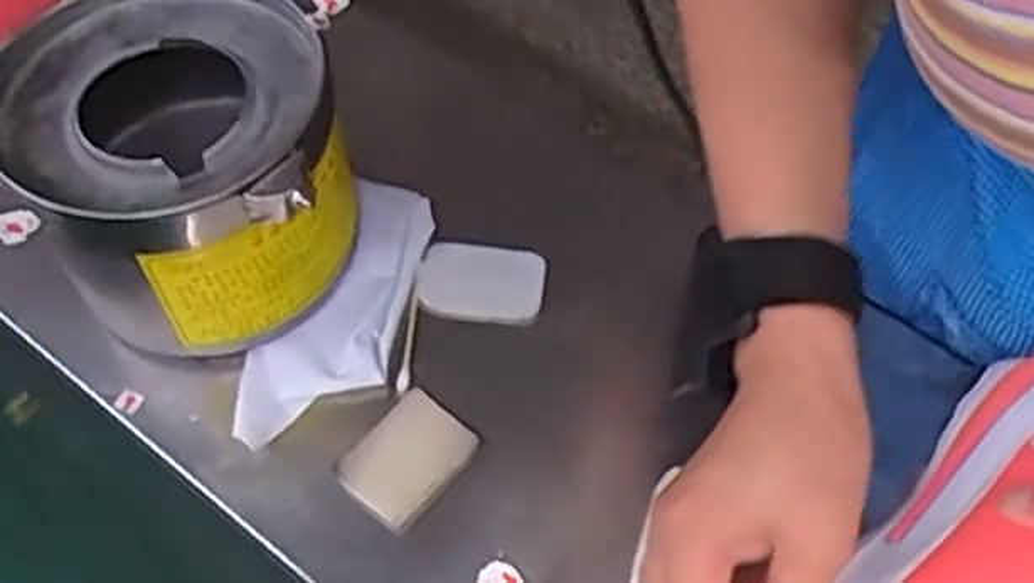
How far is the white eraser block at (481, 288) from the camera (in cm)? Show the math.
Edge pixels: (416, 277), (544, 291)
True span ≈ 6.3 cm
Span in pixels = √((544 - 416)² + (291 - 277)²) = 129 px
Focal length ≈ 1070 px
Depth = focal length · true span / span in pixels = 1070 · 6.3 / 129 = 52.3 cm
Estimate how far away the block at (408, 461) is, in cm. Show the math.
Edge pixels: (449, 412), (363, 506)
True span ≈ 5.6 cm
Span in pixels = √((449 - 363)² + (506 - 412)²) = 127 px
Depth = focal length · true span / span in pixels = 1070 · 5.6 / 127 = 47.2 cm
